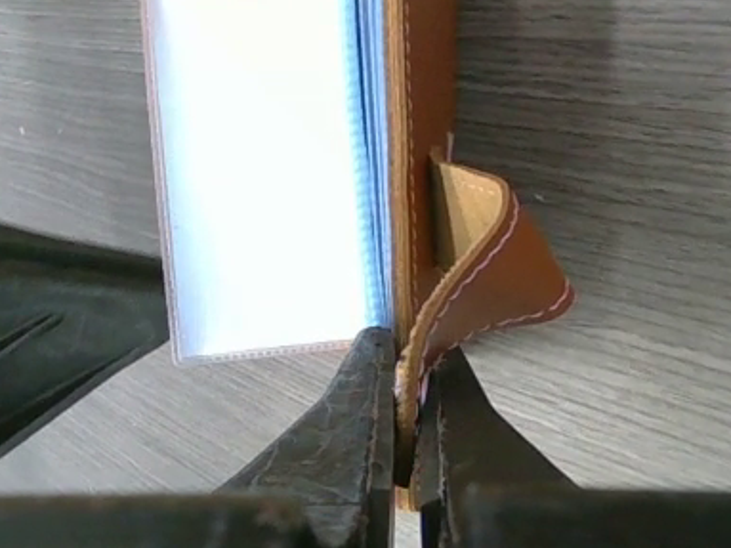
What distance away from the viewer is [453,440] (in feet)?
0.305

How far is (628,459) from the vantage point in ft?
0.622

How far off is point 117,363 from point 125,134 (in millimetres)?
102

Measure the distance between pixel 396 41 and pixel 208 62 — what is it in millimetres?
69

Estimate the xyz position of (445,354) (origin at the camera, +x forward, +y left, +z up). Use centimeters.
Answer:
(12.7, -1.3, -1.2)

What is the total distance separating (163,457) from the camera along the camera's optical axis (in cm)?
35.9

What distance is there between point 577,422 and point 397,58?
0.348 ft

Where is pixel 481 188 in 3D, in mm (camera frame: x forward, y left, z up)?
(129, -19, 14)

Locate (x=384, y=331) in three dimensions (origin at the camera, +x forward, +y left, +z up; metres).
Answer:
(0.141, -0.004, -0.010)

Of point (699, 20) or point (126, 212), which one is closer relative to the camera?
point (699, 20)

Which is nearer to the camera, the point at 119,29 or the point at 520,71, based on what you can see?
the point at 520,71

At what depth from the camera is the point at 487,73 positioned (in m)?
0.189

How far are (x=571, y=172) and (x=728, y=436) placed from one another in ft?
0.216

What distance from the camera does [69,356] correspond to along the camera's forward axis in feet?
0.796

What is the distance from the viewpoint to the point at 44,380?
9.59 inches

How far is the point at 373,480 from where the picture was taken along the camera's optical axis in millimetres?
82

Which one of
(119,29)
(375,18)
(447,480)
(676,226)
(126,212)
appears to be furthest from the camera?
(126,212)

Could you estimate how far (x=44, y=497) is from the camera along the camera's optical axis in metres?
0.036

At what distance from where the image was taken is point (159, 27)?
0.188m

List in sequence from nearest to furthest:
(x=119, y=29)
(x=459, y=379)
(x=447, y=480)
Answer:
(x=447, y=480) < (x=459, y=379) < (x=119, y=29)

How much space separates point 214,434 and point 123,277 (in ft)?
0.330

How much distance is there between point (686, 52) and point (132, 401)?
0.927 ft

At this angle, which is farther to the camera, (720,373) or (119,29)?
(119,29)
